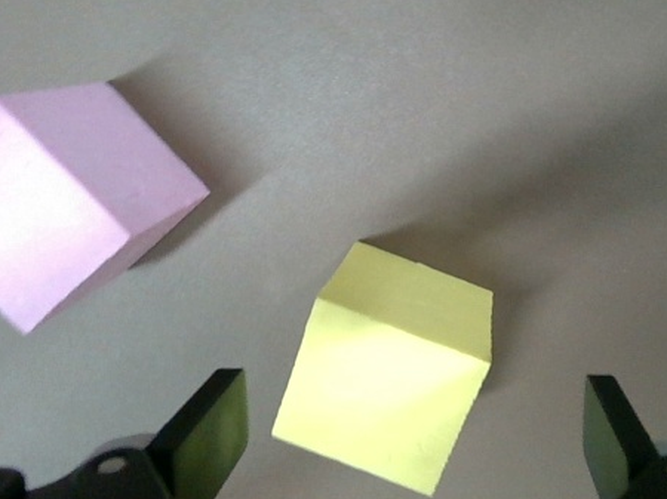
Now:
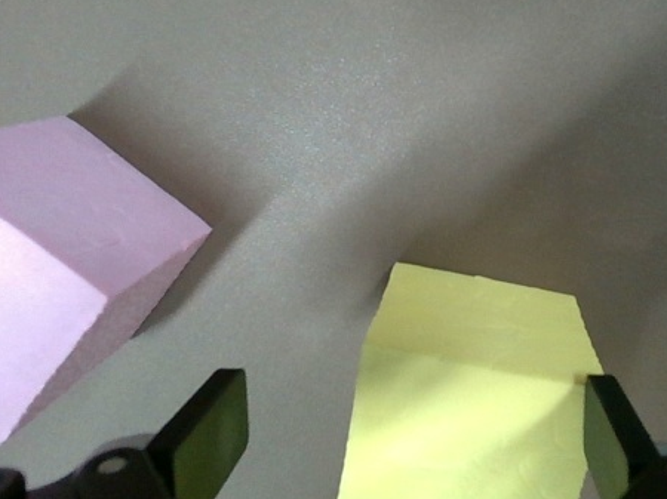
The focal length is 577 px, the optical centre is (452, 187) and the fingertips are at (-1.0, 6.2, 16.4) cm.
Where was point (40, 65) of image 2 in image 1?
[92, 39]
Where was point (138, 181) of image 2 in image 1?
[157, 145]
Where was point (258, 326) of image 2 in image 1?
[234, 276]
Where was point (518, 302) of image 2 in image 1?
[444, 289]
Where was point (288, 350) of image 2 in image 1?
[255, 299]
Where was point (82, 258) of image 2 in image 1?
[113, 203]
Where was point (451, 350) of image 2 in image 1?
[383, 316]
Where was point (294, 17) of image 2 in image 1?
[303, 37]
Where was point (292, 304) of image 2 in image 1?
[265, 263]
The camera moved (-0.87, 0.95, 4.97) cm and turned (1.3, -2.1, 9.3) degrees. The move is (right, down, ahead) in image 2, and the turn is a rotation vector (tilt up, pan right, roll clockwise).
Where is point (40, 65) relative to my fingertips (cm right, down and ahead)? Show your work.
In image 1: (92, 39)
Lens distortion: small
Corrected for the turn = (92, 39) rotated by (-1.3, 2.1, -9.3) degrees = (105, 113)
Parallax in x = 105 − 40 = 65 px
Pixels from centre = 105 − 452 = -347 px
Depth = (focal length × move right − pixels from centre × move ahead) ÷ parallax = (577 × (-0.87) − (-347) × 4.97) ÷ 65 = (-501.99 − (-1724.59)) ÷ 65 = 1222.6 ÷ 65 = 18.8 cm
Right of the camera ≈ -13.6 cm
Down from the camera ≈ -4.0 cm
From the fingertips = (right, down, depth) − fingertips = (-13.6, -4.0, 18.8) − (-1.0, 6.2, 16.4) = (-12.6, -10.2, 2.4) cm
If I closed now, would that point be between the fingertips? no
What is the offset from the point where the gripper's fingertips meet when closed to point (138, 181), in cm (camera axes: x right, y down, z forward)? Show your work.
In image 1: (157, 145)
Lens distortion: small
Corrected for the turn = (157, 145) rotated by (-1.3, 2.1, -9.3) degrees = (181, 204)
Parallax in x = 181 − 138 = 43 px
Pixels from centre = 181 − 452 = -271 px
Depth = (focal length × move right − pixels from centre × move ahead) ÷ parallax = (577 × (-0.87) − (-271) × 4.97) ÷ 43 = (-501.99 − (-1346.87)) ÷ 43 = 844.88 ÷ 43 = 19.6 cm
Right of the camera = (x − centre x) × depth ÷ focal length = (138 − 452) × 19.6 ÷ 577 = -10.7 cm
Down from the camera = (y − centre y) × depth ÷ focal length = (181 − 187) × 19.6 ÷ 577 = -0.2 cm
From the fingertips = (right, down, depth) − fingertips = (-10.7, -0.2, 19.6) − (-1.0, 6.2, 16.4) = (-9.7, -6.4, 3.2) cm
If I closed now, would that point be between the fingertips? no
